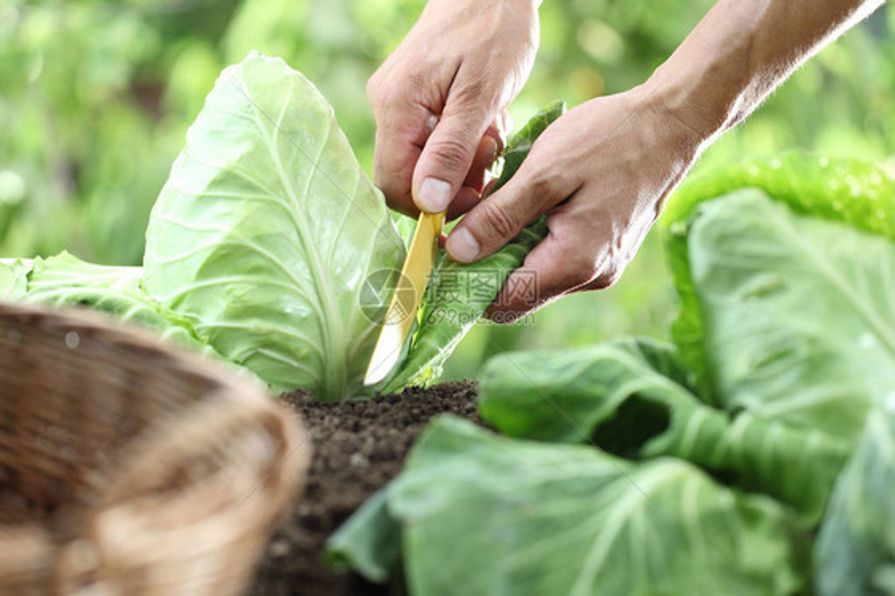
Please tell me the depth of the spot at (271, 150) as seen from the camera. Answer in mm. Just the number. 838
Please tell me the depth of the knife as seen from the camera. Answer in mm. Just the number. 849
Please tell me the depth of the spot at (212, 219) as seen from the camera. Answer in mm. Just the number. 825
